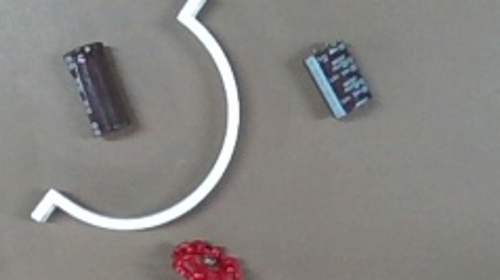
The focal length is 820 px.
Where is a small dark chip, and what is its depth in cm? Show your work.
Location: (335, 70)
Opposite edges: (322, 50), (356, 108)
Size in the image = √((356 − 322)² + (108 − 50)²) = 67 px
Actual size ≈ 4.5 cm
Distance from the camera = focal length × actual size / size in the image = 820 × 4.5 / 67 = 55.1 cm
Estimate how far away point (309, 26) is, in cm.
57.0
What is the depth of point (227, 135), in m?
0.57
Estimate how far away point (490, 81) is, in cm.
56.8
